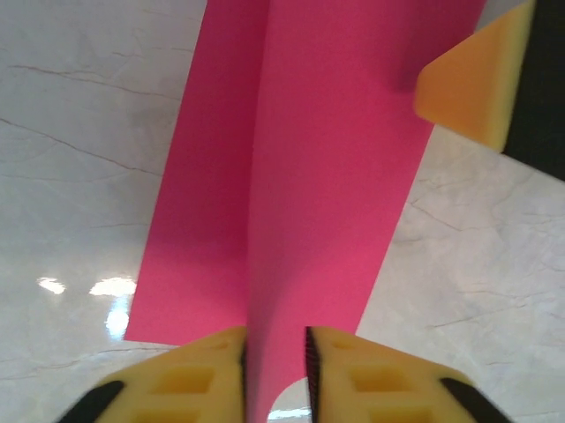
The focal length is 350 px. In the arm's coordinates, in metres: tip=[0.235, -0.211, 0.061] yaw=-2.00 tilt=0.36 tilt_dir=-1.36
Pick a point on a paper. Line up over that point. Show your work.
Paper: pixel (298, 219)
Spot straight below the gripper: (246, 279)
Error right in the picture ≈ 0.021 m
Error up in the picture ≈ 0.022 m
Picture right, in the arm's axes = (cos(yaw), sin(yaw)) = (cos(-2.00), sin(-2.00)) = (-0.416, -0.909)
Picture up, in the arm's axes = (-sin(yaw), cos(yaw)) = (0.909, -0.416)
Move = error right * picture right + error up * picture up = 0.021 * (-0.416, -0.909) + 0.022 * (0.909, -0.416) = (0.011, -0.028) m
Target = tip + move = (0.235, -0.211) + (0.011, -0.028) = (0.246, -0.239) m
Distance to move = sqrt(0.011^2 + (-0.028)^2) = 0.030 m
Lined up already (within 0.02 m)? 0.030 >= 0.02, so no
